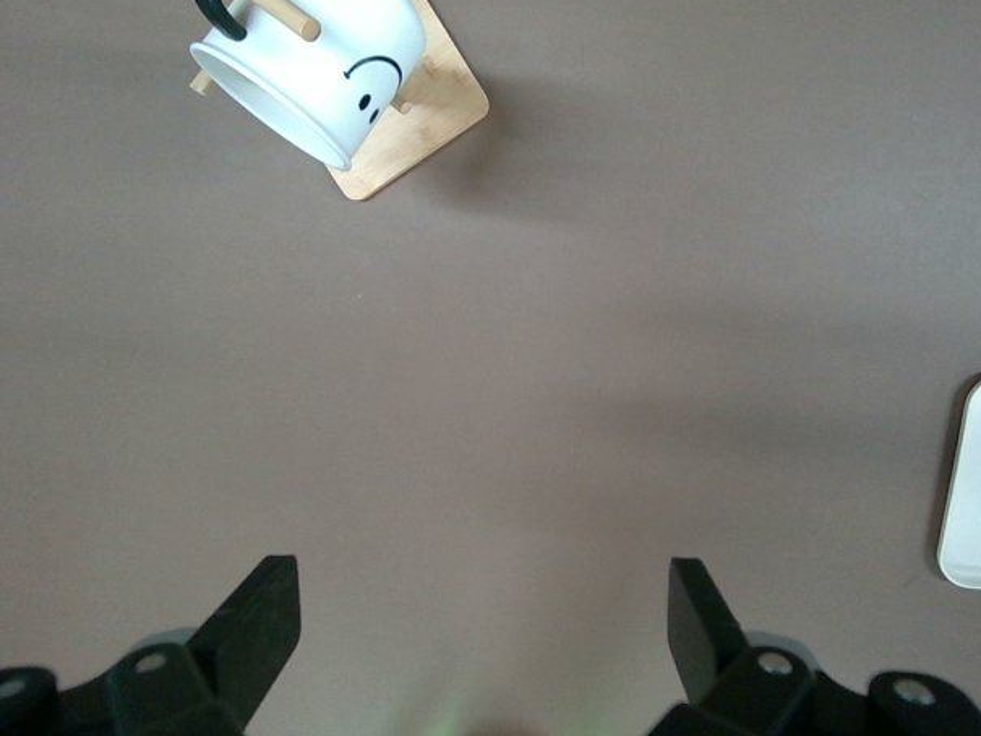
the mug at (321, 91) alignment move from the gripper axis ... 8.9 cm to the left, then 17.7 cm up.
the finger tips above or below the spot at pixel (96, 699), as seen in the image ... Above.
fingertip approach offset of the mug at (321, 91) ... 15.7 cm.
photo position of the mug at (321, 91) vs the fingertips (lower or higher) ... Higher.
